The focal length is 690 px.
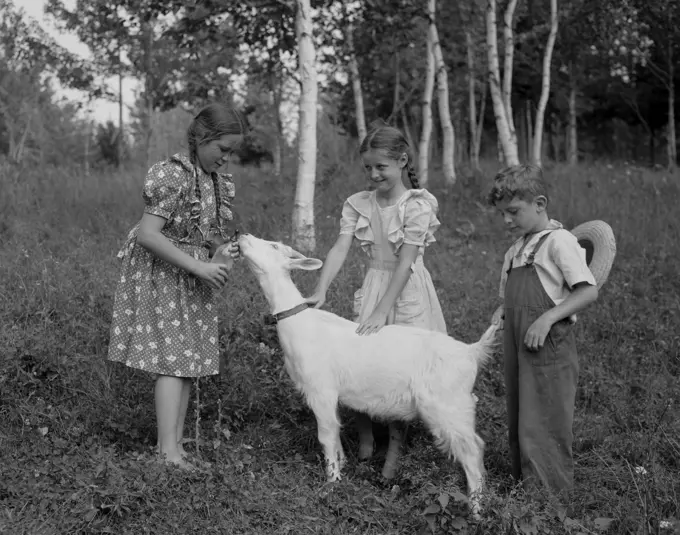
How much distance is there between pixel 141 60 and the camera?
14.7 meters

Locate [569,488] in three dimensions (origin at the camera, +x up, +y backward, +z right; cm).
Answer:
(-116, -364, 121)

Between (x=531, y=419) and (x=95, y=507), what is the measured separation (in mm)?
2226

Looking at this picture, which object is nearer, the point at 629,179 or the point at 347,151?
the point at 629,179

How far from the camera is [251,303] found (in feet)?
19.0

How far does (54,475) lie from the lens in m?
3.73

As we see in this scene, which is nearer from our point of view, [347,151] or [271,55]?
[271,55]

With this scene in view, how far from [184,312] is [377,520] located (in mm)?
1548

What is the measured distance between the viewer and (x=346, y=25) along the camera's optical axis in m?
11.4

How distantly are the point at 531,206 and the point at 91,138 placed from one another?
45304 mm

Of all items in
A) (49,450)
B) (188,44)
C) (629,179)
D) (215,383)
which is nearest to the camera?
(49,450)

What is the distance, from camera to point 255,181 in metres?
11.3

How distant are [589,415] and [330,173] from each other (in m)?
6.89

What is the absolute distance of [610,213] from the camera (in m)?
9.87

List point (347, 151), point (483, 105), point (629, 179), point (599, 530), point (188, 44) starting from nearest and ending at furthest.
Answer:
point (599, 530), point (188, 44), point (629, 179), point (347, 151), point (483, 105)

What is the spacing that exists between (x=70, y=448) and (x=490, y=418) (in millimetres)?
2821

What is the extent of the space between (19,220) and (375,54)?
23.8 feet

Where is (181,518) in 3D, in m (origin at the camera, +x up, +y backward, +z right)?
(-1.24, -3.42, -0.78)

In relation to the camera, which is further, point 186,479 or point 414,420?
point 414,420

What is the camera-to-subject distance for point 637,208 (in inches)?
398

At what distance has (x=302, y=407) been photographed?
481 centimetres

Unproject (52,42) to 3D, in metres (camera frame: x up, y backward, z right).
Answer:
(4.87, -14.98, -6.22)

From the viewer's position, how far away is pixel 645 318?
669 cm
